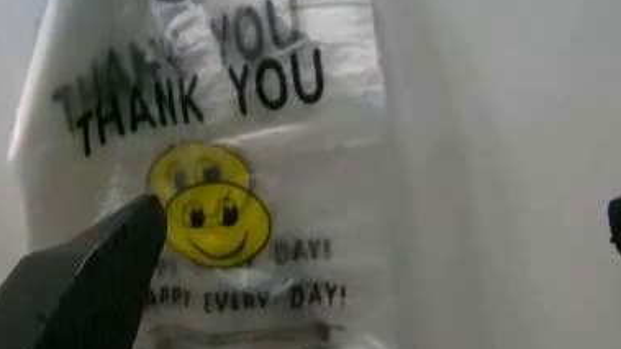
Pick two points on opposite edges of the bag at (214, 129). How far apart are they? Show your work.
Actual span: about 27.1 cm
Opposite edges: (12, 146), (385, 115)
Span in pixels = sqrt((385 - 12)^2 + (146 - 115)^2) = 374 px
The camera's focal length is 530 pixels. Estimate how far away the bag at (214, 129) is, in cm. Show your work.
Depth = focal length * actual span / span in pixels = 530 * 27.1 / 374 = 38.4 cm
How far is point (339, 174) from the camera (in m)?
0.404
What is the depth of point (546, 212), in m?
0.471
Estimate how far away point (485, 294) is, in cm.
49.1
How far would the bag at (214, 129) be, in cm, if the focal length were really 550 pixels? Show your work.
Depth = focal length * actual span / span in pixels = 550 * 27.1 / 374 = 39.9 cm
